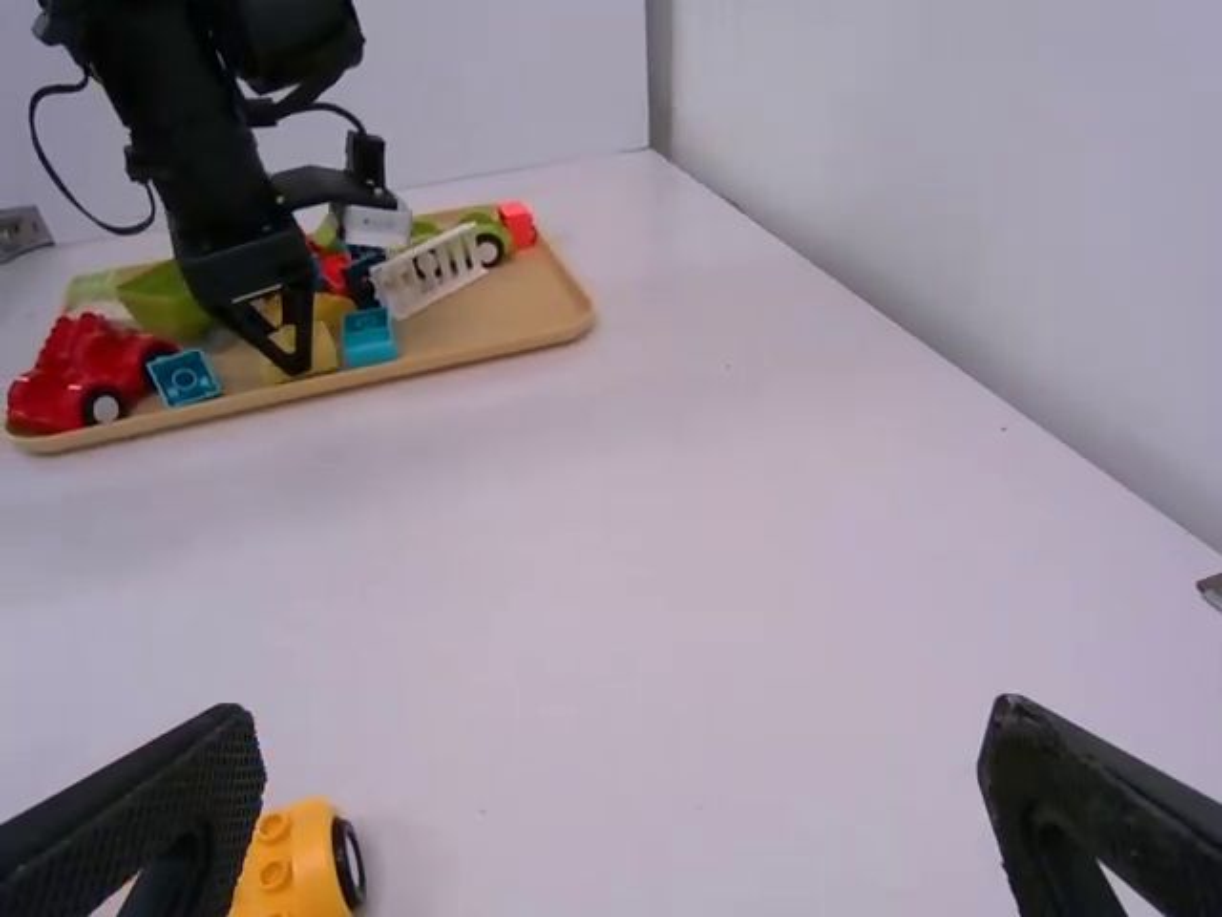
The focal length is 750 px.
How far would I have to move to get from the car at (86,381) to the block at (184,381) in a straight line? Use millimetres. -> 52 millimetres.
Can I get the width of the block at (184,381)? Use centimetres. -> 3.5 centimetres.
